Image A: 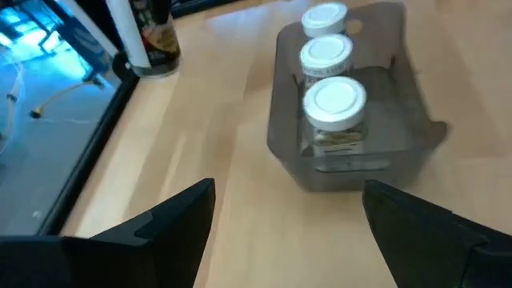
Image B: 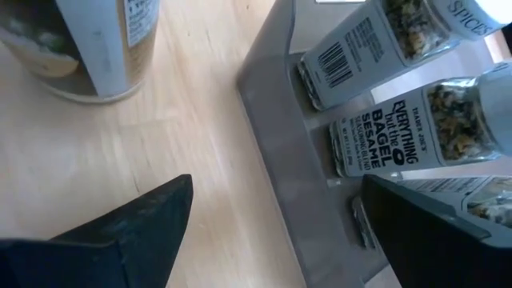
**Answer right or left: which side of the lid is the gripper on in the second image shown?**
left

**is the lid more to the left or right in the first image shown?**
right

